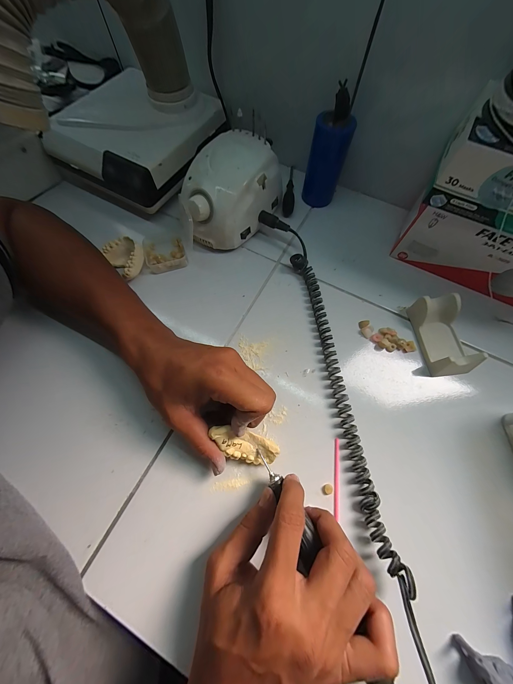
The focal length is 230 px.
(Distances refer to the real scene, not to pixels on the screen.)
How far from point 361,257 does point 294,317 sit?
0.467 ft

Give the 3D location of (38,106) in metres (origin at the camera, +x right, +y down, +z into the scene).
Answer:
(-0.191, -0.207, 0.206)

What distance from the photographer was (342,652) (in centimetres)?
15.4

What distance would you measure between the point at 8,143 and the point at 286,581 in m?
0.56

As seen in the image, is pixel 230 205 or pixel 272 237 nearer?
pixel 230 205

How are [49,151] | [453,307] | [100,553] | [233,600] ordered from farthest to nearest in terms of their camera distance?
[49,151] → [453,307] → [100,553] → [233,600]

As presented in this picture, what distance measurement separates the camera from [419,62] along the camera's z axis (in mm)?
322

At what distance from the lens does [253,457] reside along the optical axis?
0.770 feet

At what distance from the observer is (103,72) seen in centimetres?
36.3

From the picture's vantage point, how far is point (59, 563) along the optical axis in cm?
19.4

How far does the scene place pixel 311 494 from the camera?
0.772 feet

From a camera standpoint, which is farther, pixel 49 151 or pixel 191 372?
pixel 49 151

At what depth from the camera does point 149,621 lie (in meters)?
0.20

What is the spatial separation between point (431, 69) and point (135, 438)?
634mm

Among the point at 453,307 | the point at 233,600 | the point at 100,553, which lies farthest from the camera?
the point at 453,307

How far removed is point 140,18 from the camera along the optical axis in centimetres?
23.0

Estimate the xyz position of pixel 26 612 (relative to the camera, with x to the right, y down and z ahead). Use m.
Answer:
(-0.166, 0.195, 0.169)

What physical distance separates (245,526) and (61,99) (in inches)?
24.04

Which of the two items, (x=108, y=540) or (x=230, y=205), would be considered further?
(x=230, y=205)

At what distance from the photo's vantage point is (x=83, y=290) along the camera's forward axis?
0.25 metres

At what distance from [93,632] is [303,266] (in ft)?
1.47

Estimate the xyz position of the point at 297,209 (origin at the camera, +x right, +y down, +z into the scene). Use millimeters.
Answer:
(64, -206, 365)

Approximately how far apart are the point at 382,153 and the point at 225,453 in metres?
0.57
